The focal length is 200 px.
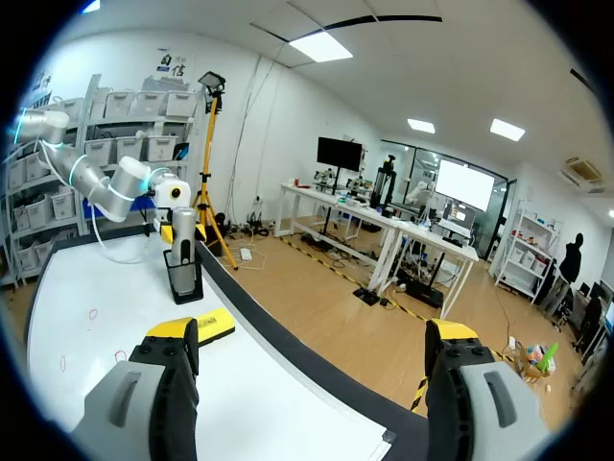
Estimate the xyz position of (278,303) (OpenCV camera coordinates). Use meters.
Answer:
(-0.270, 0.552, 1.566)

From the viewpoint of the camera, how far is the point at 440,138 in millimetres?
3953

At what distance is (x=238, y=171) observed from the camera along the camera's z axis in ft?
8.480

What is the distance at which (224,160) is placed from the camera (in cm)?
236.8

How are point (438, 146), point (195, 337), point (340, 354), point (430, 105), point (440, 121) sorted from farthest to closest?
1. point (438, 146)
2. point (440, 121)
3. point (430, 105)
4. point (340, 354)
5. point (195, 337)

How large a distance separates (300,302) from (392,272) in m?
1.338

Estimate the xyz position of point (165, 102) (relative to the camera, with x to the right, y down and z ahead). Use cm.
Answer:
(-137.6, -124.6, 120.9)

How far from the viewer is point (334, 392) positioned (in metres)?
0.252

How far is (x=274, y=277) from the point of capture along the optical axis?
1890 millimetres

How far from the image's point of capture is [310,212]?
13.667ft

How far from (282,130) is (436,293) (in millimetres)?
3136

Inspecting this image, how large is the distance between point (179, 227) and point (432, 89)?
3331 mm

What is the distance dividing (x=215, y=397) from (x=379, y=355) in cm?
130.6

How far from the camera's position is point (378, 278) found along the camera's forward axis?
1.961m

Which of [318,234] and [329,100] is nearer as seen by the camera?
[318,234]

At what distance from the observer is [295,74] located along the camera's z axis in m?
2.504

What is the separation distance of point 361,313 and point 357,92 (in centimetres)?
360.5

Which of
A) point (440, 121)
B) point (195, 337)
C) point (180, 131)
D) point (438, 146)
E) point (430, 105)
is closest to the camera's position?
point (195, 337)

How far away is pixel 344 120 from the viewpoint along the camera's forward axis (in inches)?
150.86

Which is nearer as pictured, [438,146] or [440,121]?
[440,121]

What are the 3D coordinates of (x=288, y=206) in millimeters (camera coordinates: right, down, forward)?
(-421, -499, 3567)

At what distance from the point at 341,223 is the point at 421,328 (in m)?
2.905

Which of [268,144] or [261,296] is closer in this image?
[261,296]
